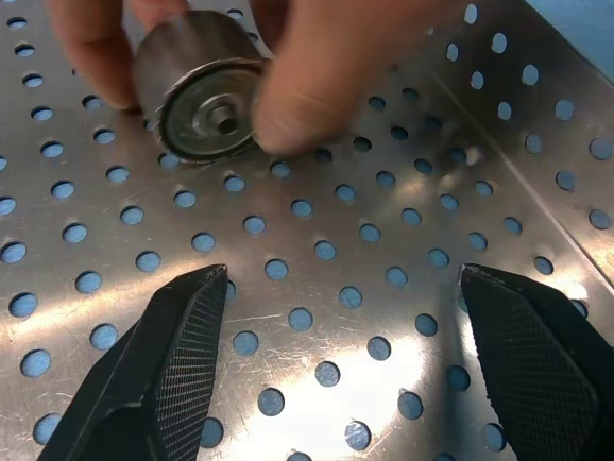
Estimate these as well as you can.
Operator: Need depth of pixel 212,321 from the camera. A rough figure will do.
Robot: 85 mm
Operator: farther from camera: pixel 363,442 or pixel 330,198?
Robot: pixel 330,198
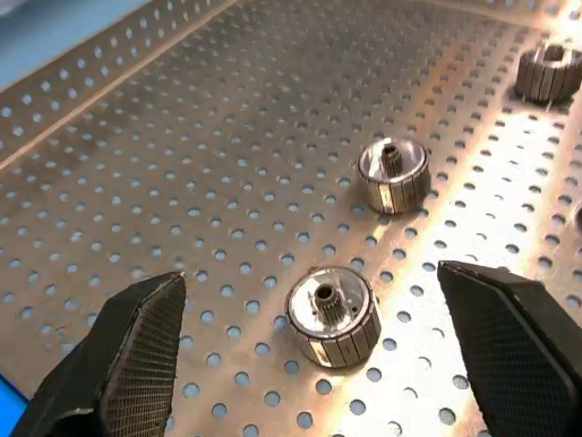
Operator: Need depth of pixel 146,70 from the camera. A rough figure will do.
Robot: 349 mm
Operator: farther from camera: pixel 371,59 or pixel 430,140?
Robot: pixel 371,59
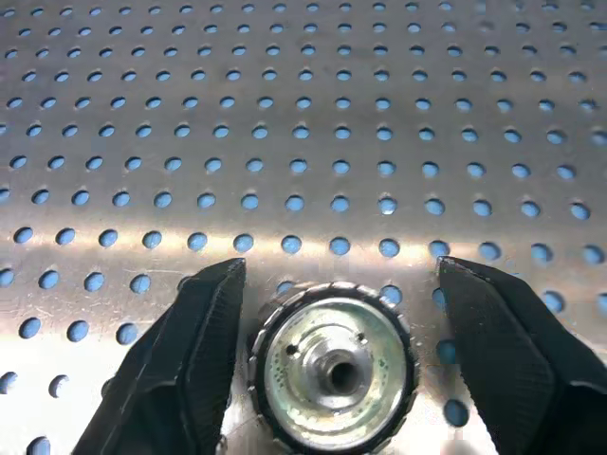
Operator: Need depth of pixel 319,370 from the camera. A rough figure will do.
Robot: 87 mm
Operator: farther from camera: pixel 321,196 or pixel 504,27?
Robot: pixel 504,27
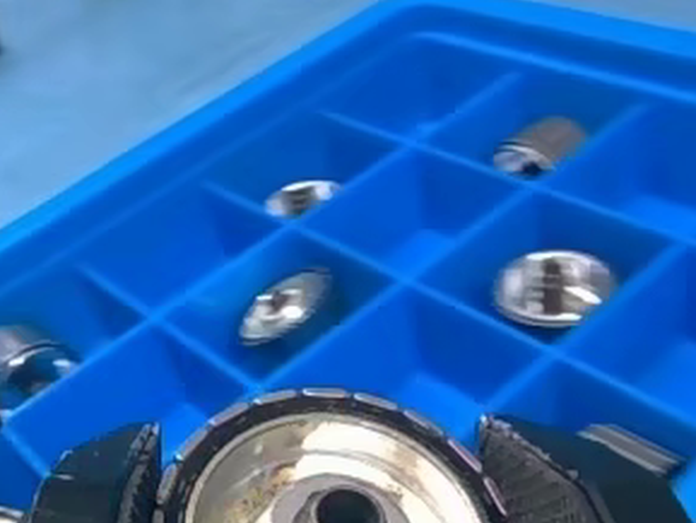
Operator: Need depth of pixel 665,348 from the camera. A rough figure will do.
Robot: 282 mm
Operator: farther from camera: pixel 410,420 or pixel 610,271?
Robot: pixel 610,271
